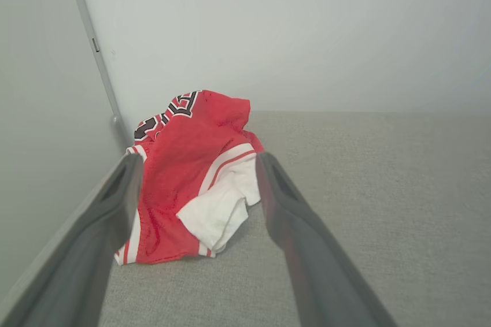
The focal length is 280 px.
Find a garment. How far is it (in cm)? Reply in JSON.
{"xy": [195, 145], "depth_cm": 29.3}
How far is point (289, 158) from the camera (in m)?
0.366
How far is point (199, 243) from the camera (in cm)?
25.2
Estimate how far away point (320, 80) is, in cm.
65.4
